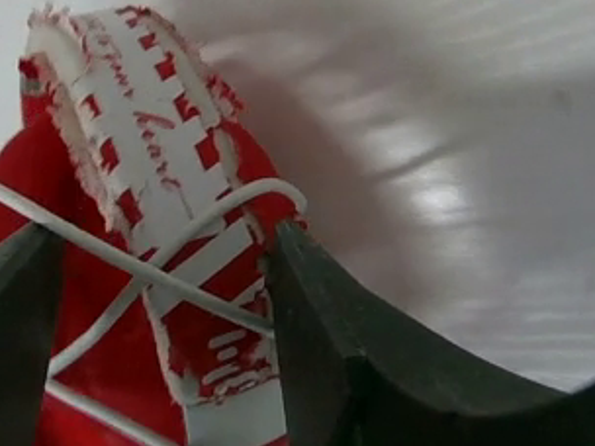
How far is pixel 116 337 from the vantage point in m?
0.169

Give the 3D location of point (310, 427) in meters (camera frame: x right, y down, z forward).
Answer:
(0.001, 0.026, 0.104)

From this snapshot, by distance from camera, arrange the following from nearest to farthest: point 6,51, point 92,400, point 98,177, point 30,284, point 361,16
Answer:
point 30,284
point 98,177
point 92,400
point 361,16
point 6,51

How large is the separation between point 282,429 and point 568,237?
0.246 ft

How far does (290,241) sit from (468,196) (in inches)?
2.85

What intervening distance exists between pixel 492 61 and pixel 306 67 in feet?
0.172

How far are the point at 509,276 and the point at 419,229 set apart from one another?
0.96 inches

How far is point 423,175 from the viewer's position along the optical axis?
0.644ft

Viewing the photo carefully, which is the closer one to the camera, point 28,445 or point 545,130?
point 28,445

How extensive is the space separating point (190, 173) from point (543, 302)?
0.288ft

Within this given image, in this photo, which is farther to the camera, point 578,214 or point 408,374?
point 578,214

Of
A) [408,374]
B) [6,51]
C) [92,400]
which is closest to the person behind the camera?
[408,374]

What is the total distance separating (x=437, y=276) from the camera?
0.200 meters

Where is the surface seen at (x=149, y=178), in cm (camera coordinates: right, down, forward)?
(-2.9, -0.8, 14.7)

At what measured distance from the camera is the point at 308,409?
4.16 inches

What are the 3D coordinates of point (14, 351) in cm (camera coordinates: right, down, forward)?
(-4.1, 1.9, 11.1)

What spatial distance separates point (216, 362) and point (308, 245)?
0.037m

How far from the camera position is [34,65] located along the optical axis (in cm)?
17.5

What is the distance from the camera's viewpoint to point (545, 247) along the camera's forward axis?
0.596ft

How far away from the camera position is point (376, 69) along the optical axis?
0.651ft

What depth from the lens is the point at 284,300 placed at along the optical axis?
128 mm

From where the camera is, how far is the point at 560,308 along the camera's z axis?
7.18 inches

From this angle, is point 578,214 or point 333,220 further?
point 333,220
